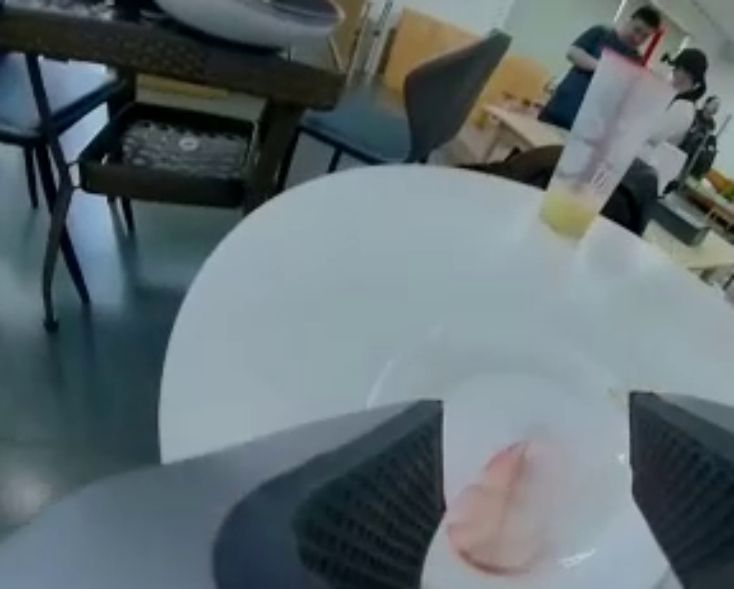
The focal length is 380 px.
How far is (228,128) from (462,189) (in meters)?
0.93

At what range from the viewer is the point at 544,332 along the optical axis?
0.24 metres

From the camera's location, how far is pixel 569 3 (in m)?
3.00

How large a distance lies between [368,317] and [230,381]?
0.08m

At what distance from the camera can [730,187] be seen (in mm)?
3199

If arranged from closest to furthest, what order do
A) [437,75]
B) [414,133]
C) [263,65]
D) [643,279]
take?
[643,279]
[263,65]
[437,75]
[414,133]

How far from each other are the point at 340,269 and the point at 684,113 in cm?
208.0

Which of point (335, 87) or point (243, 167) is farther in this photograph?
point (243, 167)

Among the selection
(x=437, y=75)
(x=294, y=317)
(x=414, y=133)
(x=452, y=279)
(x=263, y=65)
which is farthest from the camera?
(x=414, y=133)

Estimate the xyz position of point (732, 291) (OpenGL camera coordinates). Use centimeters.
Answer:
(292.8, -14.8, -223.7)

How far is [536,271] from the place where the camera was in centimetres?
28.5

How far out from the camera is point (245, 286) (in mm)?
217

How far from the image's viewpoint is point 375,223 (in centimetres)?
28.3

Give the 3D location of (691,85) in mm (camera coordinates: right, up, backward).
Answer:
(1672, 1104, -1334)

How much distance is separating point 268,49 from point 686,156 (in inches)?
73.34

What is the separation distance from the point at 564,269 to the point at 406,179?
162 mm

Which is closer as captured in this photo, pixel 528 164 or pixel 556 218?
pixel 556 218

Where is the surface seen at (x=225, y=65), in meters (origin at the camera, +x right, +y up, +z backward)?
(-0.231, 0.316, -0.535)

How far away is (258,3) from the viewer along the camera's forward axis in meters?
0.42

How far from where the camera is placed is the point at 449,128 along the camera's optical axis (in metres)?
0.99

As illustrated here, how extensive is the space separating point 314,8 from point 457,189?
1.629ft

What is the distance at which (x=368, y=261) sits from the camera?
9.94 inches
